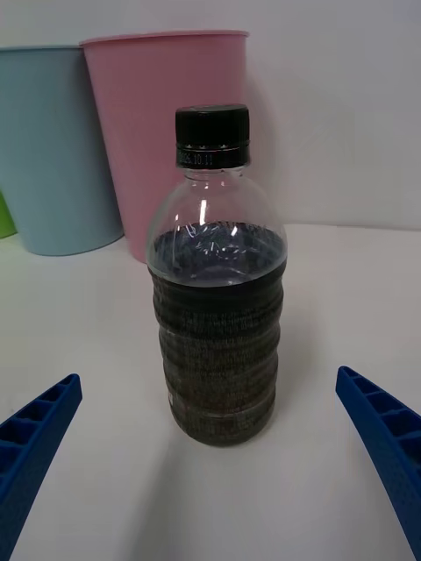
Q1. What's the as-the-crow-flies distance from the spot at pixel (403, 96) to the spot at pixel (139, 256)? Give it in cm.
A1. About 34.7 centimeters.

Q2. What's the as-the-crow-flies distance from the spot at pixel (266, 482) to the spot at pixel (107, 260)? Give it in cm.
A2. About 30.8 centimeters.

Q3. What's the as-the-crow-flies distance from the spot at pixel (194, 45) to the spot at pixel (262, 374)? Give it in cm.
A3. About 26.4 centimeters.

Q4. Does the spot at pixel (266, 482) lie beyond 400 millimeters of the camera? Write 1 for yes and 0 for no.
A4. 0

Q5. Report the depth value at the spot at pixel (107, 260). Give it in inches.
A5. About 16.5 inches.

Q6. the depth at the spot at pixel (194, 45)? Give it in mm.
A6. About 279 millimeters.

